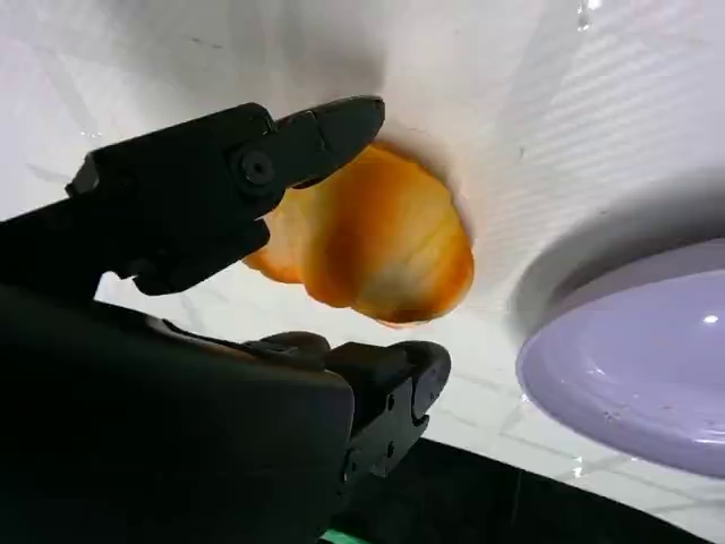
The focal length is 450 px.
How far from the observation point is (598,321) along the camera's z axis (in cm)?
19.0

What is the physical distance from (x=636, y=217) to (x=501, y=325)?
9.7 centimetres

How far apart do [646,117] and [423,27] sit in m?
0.06

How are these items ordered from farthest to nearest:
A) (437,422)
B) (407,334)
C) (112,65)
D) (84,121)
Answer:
(437,422) → (407,334) → (84,121) → (112,65)

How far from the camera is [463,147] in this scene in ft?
0.47

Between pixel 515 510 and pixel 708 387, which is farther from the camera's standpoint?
pixel 515 510

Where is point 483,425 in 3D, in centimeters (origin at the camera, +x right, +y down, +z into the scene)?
(9.9, 12.3, 36.3)

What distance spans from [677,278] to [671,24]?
0.06 meters

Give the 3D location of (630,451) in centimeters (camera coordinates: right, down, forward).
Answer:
(14.3, 9.4, 23.5)

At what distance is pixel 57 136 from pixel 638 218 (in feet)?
0.83

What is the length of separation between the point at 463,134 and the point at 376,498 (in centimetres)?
73.6

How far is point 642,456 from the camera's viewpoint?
0.23m

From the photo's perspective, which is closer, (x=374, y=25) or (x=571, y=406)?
(x=374, y=25)

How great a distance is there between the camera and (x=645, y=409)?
23.2cm

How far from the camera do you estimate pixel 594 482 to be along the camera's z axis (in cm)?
39.3

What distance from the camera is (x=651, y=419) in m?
0.23

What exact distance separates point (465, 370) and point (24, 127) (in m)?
0.28

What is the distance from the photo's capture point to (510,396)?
0.30 metres

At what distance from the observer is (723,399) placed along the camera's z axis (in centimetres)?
21.1

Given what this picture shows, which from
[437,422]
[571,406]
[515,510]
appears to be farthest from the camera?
[515,510]

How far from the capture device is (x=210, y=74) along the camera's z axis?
6.02 inches

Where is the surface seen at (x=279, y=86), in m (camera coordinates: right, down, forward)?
(-0.028, -0.064, 0.148)

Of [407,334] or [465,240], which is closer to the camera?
[465,240]
